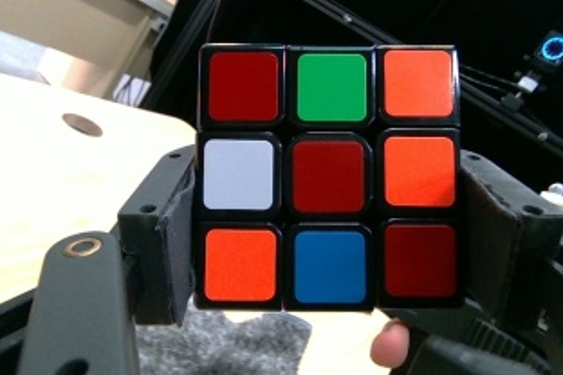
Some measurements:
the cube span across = 60 millimetres
